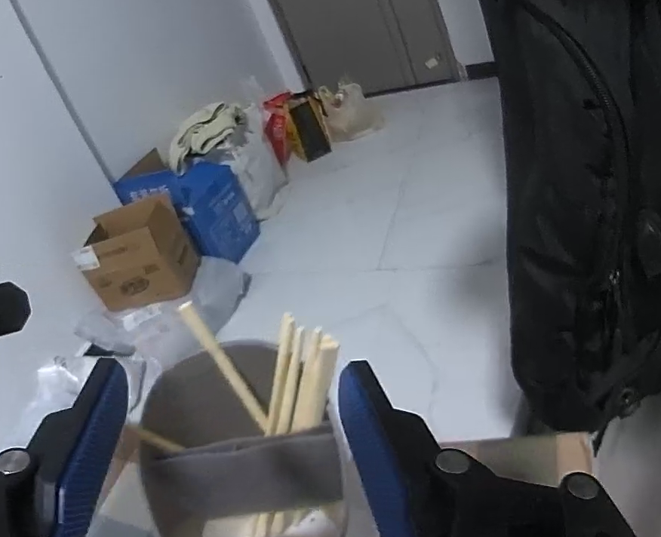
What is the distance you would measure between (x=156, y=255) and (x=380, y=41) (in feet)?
5.625

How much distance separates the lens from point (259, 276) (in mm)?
1346

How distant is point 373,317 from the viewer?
1.088 meters

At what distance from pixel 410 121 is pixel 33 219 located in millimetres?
1525

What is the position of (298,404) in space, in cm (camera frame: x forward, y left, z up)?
(21.8, 1.4, -6.6)

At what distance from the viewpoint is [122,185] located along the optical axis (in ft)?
4.209

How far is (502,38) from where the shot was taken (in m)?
0.335

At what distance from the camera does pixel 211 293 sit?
1189 mm

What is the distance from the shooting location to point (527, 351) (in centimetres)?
39.6

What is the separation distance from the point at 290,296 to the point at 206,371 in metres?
1.002

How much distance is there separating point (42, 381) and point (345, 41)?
2090 millimetres

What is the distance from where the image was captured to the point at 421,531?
0.072 m

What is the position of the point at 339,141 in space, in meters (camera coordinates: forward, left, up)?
(1.962, -0.048, 0.545)

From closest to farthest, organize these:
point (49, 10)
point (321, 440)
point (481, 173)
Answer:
point (321, 440) < point (49, 10) < point (481, 173)

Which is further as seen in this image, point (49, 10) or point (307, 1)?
point (307, 1)

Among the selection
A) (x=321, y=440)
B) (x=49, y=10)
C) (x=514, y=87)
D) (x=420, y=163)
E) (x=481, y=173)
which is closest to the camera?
(x=321, y=440)

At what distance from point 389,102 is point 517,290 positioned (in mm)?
1996

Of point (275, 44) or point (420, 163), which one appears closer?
point (420, 163)

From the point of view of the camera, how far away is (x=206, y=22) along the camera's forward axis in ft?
5.823

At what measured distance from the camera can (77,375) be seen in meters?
1.010

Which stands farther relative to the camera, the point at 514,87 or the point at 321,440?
the point at 514,87

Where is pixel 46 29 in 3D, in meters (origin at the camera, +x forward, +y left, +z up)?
(1.037, 0.799, 0.709)

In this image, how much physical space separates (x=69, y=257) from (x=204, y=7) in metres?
1.315
